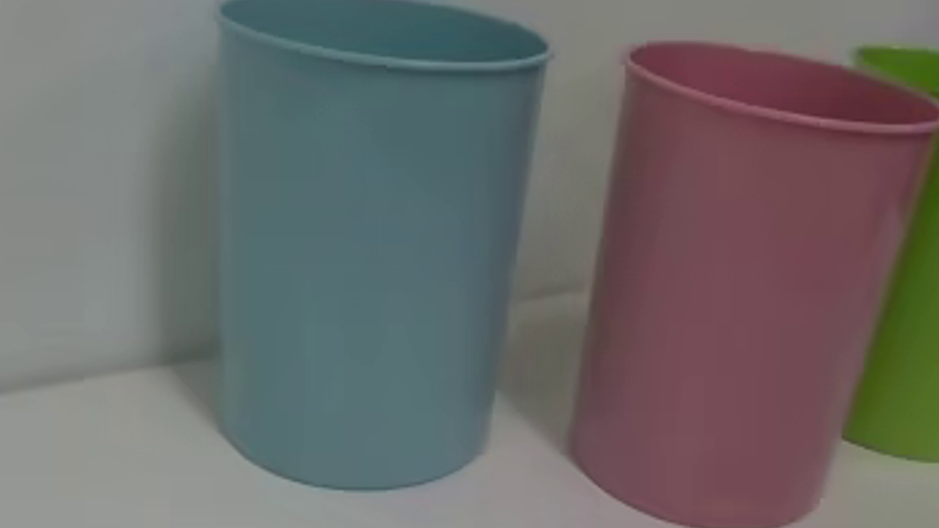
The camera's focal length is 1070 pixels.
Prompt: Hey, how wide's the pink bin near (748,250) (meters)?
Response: Looks like 0.138 m.

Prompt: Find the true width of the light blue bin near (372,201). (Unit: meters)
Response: 0.133 m or so.

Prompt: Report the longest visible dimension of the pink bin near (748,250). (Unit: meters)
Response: I'd put the pink bin near (748,250) at 0.261 m.

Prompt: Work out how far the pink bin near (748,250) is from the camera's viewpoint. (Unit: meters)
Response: Estimated at 0.471 m.

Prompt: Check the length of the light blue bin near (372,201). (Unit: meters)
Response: I'd put the light blue bin near (372,201) at 0.250 m.

